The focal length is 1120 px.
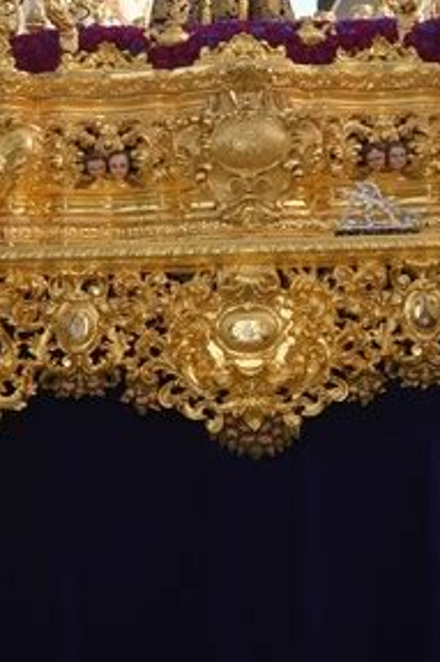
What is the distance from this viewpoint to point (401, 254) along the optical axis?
3886mm

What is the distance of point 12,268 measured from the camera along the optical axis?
13.1 ft

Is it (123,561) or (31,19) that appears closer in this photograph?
(123,561)

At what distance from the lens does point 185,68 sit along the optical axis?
4.41 meters

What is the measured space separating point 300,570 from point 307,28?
211cm

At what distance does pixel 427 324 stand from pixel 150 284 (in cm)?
97

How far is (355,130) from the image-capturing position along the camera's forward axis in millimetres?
4399

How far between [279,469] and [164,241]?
93 cm

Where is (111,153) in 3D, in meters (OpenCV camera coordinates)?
(-0.44, -0.72, 4.49)

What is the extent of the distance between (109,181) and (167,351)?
94cm

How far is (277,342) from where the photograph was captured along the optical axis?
386 cm

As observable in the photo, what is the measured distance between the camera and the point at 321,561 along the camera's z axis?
4097 mm

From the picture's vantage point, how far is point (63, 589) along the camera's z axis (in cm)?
413

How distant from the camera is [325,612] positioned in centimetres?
411

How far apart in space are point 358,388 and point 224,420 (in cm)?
48

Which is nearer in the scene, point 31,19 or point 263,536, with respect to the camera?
point 263,536

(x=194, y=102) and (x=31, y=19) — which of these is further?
(x=31, y=19)

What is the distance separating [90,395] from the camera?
4.11 m

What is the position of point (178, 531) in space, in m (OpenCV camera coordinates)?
(-0.15, 0.72, 4.14)

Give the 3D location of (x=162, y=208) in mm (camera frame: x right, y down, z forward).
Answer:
(-231, -490, 4479)

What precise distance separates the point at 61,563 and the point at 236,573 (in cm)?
63
